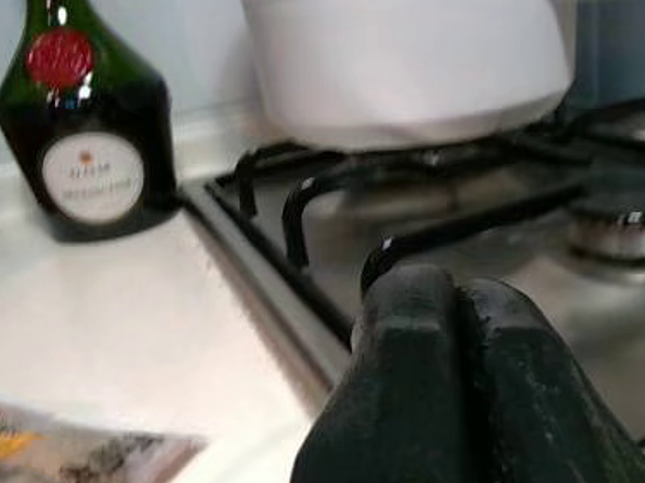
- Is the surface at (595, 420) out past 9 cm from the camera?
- Nope
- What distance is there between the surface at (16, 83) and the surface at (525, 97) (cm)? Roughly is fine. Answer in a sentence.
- It comes to 28 cm.
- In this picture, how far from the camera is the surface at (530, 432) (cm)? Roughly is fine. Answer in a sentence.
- It's 6 cm away.
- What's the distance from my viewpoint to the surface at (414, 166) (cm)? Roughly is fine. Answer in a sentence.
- It's about 38 cm away.
